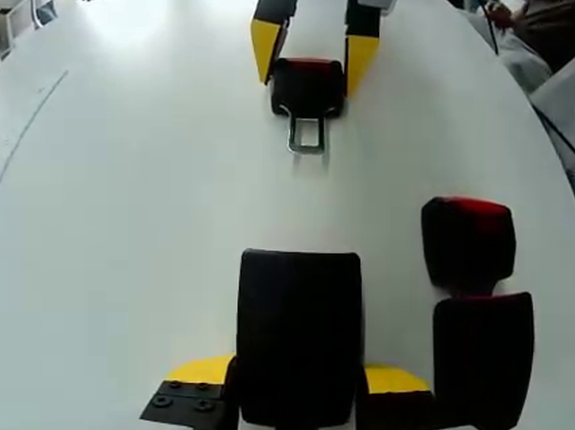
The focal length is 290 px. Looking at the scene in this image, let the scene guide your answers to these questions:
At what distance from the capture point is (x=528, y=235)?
14.8 cm

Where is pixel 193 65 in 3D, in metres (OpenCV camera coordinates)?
(-0.083, -0.134, 0.219)

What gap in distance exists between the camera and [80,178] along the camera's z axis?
16.8cm

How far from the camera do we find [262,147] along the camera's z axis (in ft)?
0.574

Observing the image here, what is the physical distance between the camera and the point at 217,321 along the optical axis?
12.9 centimetres

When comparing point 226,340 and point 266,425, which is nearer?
point 266,425

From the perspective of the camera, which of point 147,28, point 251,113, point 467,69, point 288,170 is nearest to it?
point 288,170

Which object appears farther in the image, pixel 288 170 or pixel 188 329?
pixel 288 170

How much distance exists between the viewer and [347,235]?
0.488 feet

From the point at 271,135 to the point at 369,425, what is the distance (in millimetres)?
164

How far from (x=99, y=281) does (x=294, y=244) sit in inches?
4.56

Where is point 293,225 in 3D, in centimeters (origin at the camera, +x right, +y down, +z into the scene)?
(0.3, 0.6, 15.1)

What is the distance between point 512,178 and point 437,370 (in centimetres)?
15.8

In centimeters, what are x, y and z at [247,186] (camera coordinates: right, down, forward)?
(-2.3, -1.6, 16.2)

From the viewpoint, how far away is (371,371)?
0.299 feet

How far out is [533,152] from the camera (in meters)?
0.182

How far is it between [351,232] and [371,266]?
0.021m

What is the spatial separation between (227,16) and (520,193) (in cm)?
33.8

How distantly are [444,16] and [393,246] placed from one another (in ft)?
1.270

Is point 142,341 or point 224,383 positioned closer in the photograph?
point 224,383

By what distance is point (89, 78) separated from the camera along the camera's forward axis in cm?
22.7

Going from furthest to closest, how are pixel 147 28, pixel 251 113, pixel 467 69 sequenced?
pixel 147 28 > pixel 467 69 > pixel 251 113

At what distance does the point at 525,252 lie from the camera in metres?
0.142
